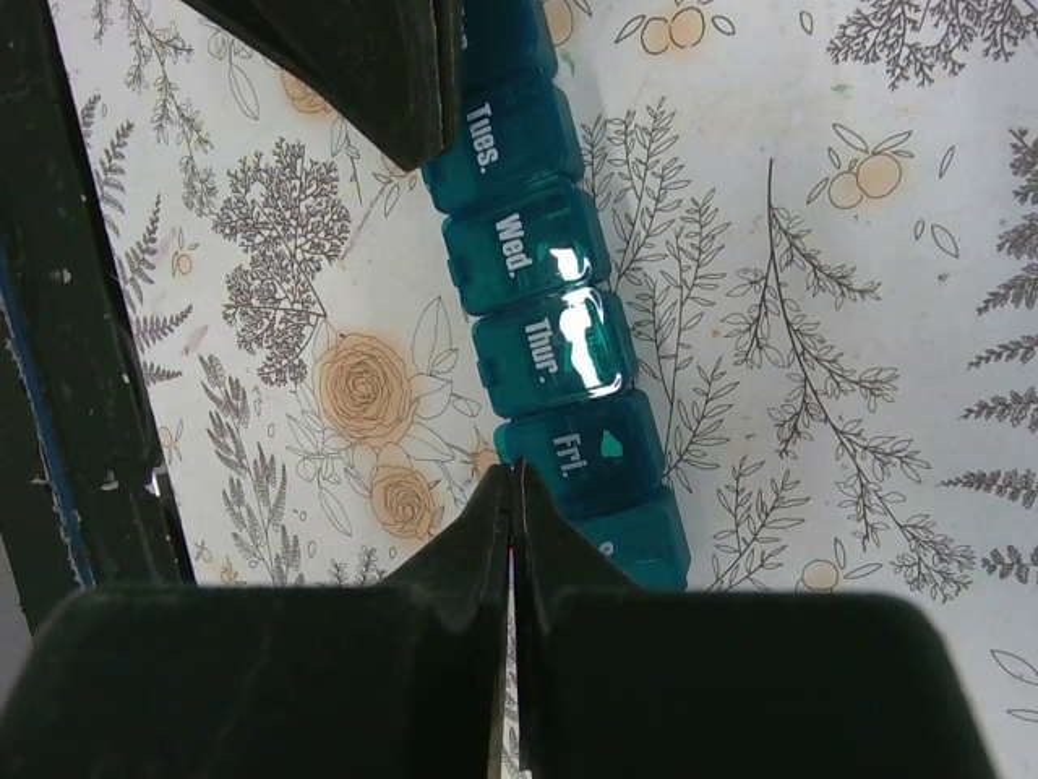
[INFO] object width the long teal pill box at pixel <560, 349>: 1.1 in
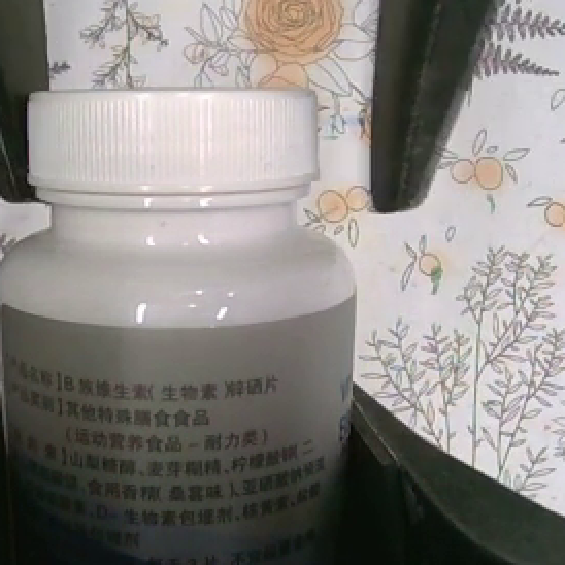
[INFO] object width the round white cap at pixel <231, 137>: 0.5 in
